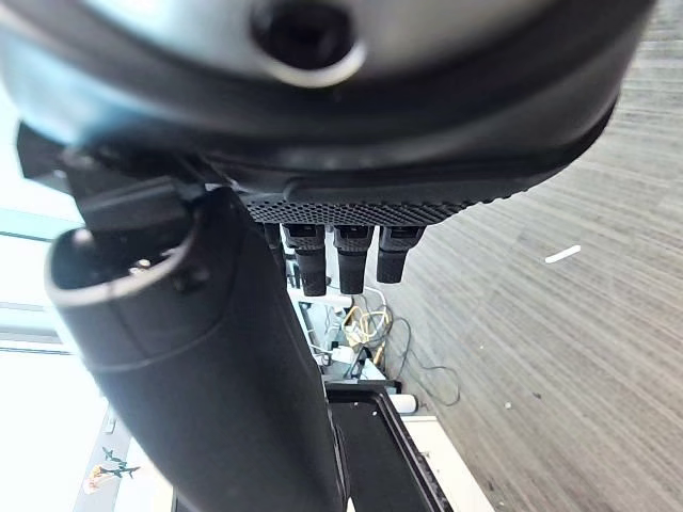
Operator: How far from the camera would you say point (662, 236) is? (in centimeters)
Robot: 64.8 centimeters
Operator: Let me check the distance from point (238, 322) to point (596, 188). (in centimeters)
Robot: 98.2 centimeters
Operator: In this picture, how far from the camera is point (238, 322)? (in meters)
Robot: 0.054 meters
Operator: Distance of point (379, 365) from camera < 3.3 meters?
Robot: Yes
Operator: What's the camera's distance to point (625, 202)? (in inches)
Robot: 28.2 inches
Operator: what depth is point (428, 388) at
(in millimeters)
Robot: 1144 millimeters
